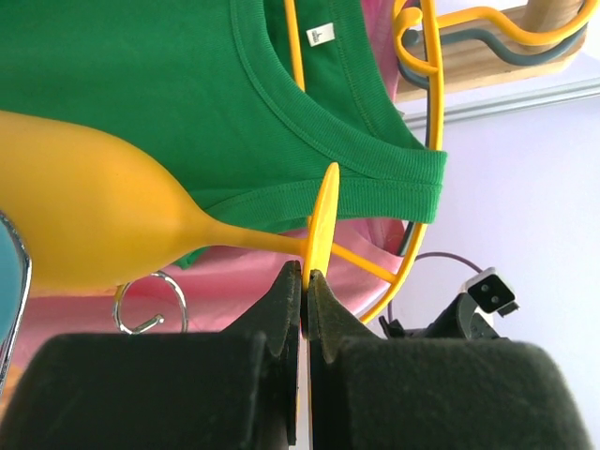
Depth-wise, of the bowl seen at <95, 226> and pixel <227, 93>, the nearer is the bowl seen at <95, 226>.
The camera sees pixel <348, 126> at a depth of 0.222 m.
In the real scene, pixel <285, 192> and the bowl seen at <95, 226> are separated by 0.119 m, point to point.
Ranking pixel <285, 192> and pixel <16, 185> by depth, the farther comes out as pixel <285, 192>.
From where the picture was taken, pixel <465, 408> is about 0.030 m away.
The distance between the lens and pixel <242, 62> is 0.241 m.
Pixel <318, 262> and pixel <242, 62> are 0.160 m apart.
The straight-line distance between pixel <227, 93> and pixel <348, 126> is 0.086 m.
